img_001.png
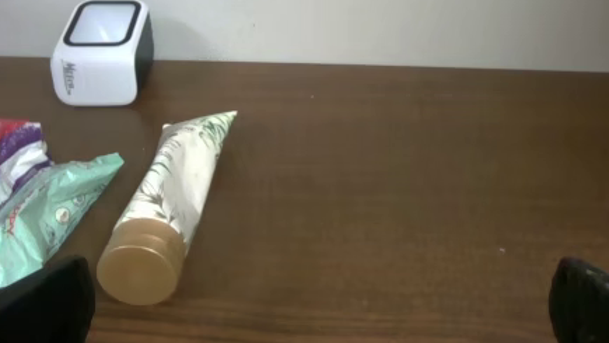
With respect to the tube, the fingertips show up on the right side of the frame.
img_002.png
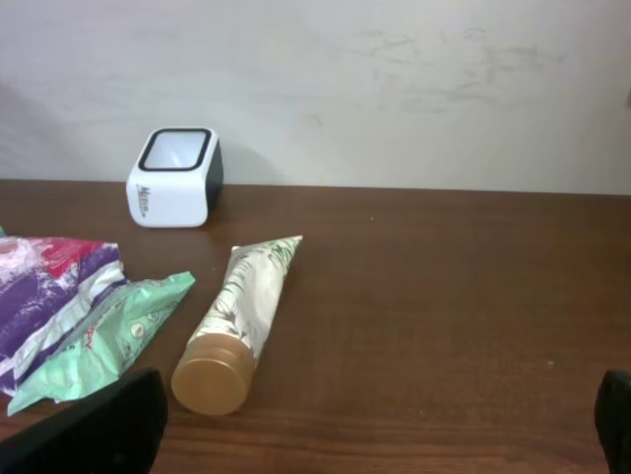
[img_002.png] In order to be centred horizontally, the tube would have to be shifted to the right.
